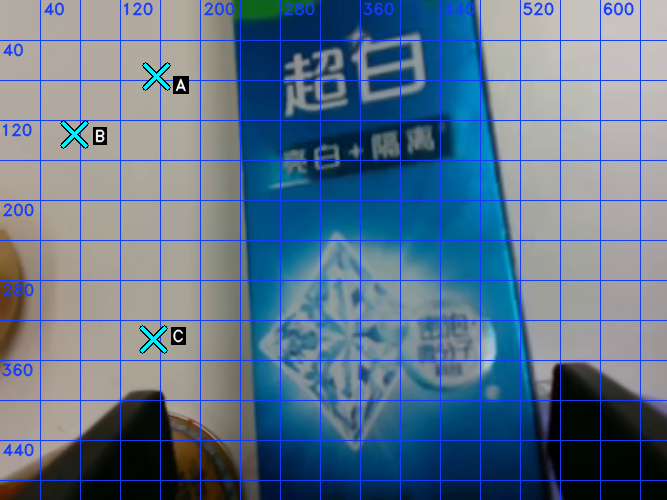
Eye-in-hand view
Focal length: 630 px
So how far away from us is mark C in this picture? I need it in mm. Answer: I'd estimate 210 mm.
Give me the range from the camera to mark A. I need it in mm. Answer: Estimated at 213 mm.
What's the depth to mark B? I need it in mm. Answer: Maybe 215 mm.
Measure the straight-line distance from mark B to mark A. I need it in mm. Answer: About 34 mm.
